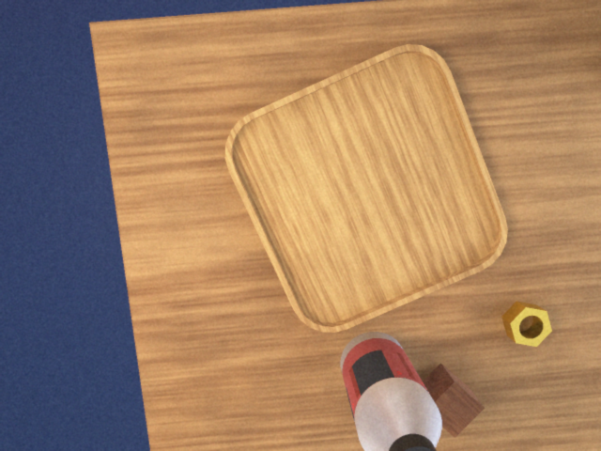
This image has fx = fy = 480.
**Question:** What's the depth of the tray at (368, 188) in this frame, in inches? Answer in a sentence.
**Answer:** From where the picture was taken, the tray at (368, 188) is about 15.7 in away.

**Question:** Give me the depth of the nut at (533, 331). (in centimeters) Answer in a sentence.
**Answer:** From the lens, the nut at (533, 331) is about 41.8 cm away.

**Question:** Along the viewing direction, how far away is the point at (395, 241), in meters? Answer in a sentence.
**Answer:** The point at (395, 241) sits 0.407 m from the camera.

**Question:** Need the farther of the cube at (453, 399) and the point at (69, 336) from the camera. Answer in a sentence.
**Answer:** As for the cube at (453, 399) and the point at (69, 336), the farther away is the point at (69, 336).

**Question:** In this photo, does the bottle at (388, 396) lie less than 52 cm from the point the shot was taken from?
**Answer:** Yes.

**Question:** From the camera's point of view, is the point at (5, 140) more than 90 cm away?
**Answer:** Yes.

